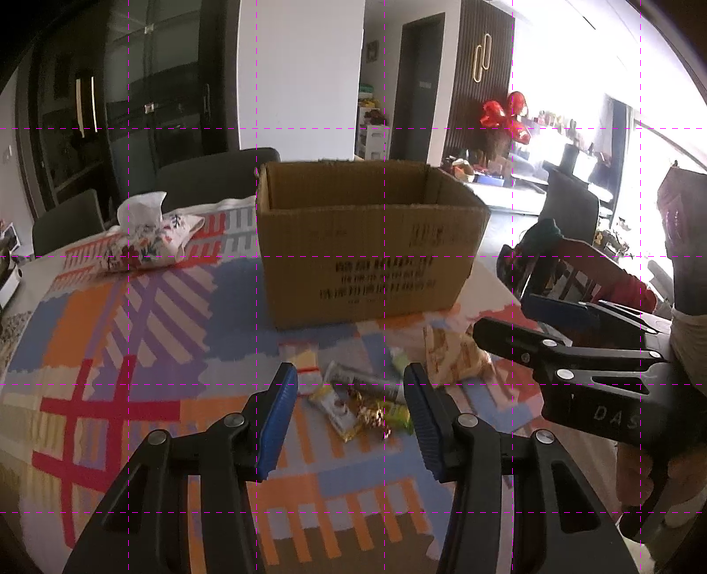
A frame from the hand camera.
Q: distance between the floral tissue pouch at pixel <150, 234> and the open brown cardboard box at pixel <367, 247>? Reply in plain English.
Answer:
Just about 37 cm.
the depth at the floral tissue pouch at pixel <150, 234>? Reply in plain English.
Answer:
About 35 cm.
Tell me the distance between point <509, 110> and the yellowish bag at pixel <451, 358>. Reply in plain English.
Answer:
roughly 281 cm
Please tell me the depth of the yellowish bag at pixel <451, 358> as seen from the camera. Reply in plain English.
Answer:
26 cm from the camera.
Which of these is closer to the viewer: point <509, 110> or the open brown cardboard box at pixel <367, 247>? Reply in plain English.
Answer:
The closer one is the open brown cardboard box at pixel <367, 247>.
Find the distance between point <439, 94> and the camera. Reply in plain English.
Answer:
Approximately 190 cm.
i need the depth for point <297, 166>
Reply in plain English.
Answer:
That's 30 cm.
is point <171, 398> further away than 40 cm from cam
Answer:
no
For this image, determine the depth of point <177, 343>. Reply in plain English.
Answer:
Its depth is about 28 cm.
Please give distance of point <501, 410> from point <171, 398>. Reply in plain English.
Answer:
approx 35 cm
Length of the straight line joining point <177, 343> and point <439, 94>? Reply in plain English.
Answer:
About 276 cm, straight-line.
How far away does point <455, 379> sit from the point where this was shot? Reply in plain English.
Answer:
Somewhere near 25 cm.
